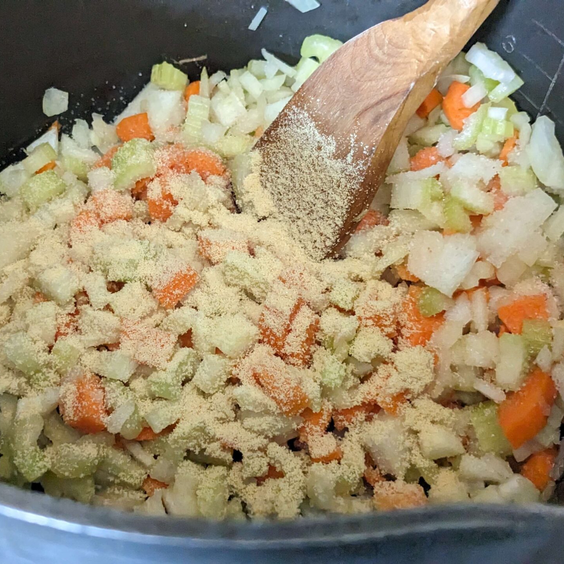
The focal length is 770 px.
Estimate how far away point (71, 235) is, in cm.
22.7
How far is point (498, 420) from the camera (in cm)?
20.0
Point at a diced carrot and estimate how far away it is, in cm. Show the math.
Pixel: (527, 407)
Endpoints: (508, 441), (546, 373)
Span in pixels = sqrt((546 - 508)^2 + (441 - 373)^2) = 78 px
Actual span ≈ 2.0 cm
Depth = focal length * actual span / span in pixels = 770 * 2.0 / 78 = 19.7 cm
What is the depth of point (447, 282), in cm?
20.7
